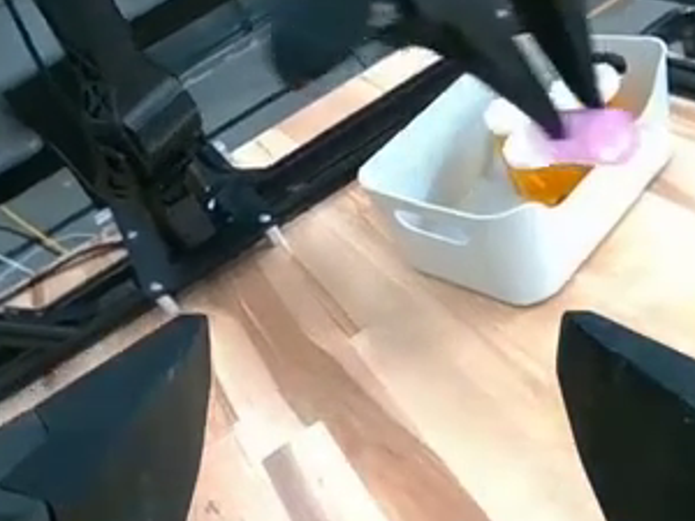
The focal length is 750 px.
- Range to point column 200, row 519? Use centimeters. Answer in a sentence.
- The range from the camera to point column 200, row 519 is 44.7 cm.
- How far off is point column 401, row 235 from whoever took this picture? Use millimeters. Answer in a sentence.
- Point column 401, row 235 has a depth from the camera of 516 mm.
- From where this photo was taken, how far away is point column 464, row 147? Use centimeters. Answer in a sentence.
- Point column 464, row 147 has a depth from the camera of 56.5 cm.
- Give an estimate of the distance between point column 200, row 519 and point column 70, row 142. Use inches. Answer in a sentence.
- Going straight from point column 200, row 519 to point column 70, row 142 covers 23.7 in.
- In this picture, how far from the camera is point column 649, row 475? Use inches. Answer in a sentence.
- The camera is separated from point column 649, row 475 by 3.3 in.
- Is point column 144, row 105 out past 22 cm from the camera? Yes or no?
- Yes.
